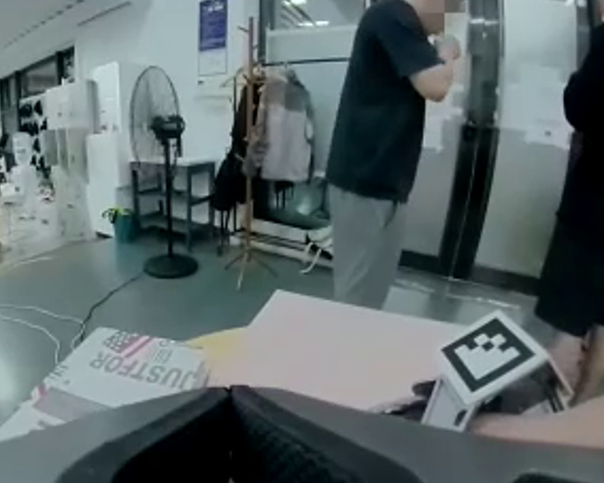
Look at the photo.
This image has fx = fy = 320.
* **z offset pixel 22,135 from pixel 468,413:** 315 centimeters
* **nearest to cam (pixel 343,26|pixel 398,360):** Pixel 398,360
* **est. distance pixel 398,360 to pixel 468,413:** 24 centimeters
* **estimated depth of pixel 317,81:** 239 centimeters
* **depth to pixel 107,143:** 243 centimeters
* **depth reading for pixel 228,52:** 232 centimeters
